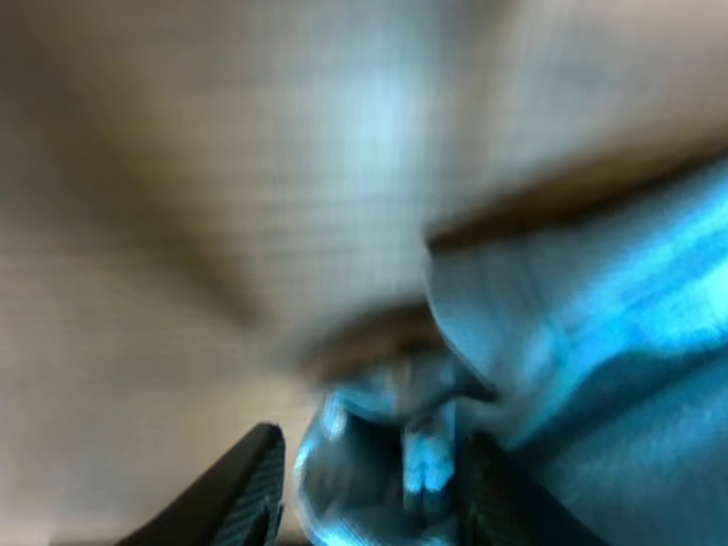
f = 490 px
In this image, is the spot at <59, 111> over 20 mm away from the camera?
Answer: Yes.
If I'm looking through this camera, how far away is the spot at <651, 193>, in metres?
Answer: About 0.067 m.
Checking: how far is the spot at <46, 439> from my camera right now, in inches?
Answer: Somewhere near 6.1 in.
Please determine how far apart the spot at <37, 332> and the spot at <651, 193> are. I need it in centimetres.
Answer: Around 11.1 cm, point to point.
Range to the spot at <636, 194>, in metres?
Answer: Roughly 0.067 m from the viewpoint.
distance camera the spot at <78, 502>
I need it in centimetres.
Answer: It's roughly 24.5 cm from the lens.
